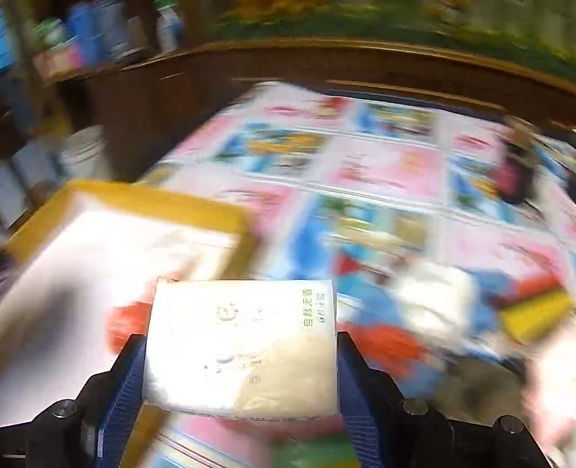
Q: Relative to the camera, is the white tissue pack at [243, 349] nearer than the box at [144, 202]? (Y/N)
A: Y
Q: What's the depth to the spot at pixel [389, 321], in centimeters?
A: 18.9 centimeters
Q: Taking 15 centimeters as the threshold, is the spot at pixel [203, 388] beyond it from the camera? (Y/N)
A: N
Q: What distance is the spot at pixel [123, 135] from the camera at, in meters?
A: 1.540 meters
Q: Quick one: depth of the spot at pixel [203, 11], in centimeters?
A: 122.2 centimeters
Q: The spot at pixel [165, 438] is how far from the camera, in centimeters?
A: 18.6 centimeters
